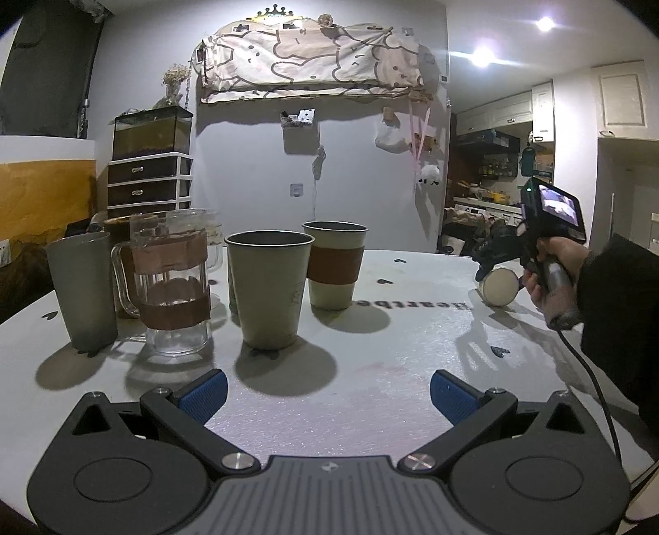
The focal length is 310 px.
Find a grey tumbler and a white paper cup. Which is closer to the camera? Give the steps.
Grey tumbler: at (78, 261), depth ≈ 21.3 cm
White paper cup: at (268, 262), depth ≈ 24.6 cm
Comparison: 21.3 < 24.6
Closer: grey tumbler
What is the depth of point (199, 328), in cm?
26.8
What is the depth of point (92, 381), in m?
0.202
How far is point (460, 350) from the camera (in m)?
0.304
